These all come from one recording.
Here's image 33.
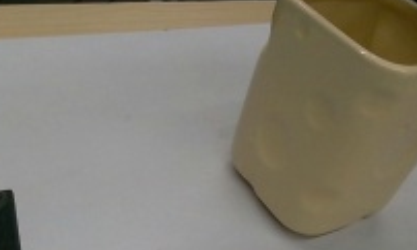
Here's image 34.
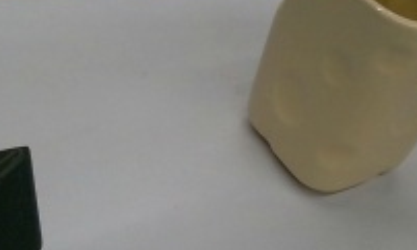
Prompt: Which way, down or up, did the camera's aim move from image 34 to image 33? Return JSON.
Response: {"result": "up"}

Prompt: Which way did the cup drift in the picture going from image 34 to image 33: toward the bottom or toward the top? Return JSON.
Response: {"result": "toward the bottom"}

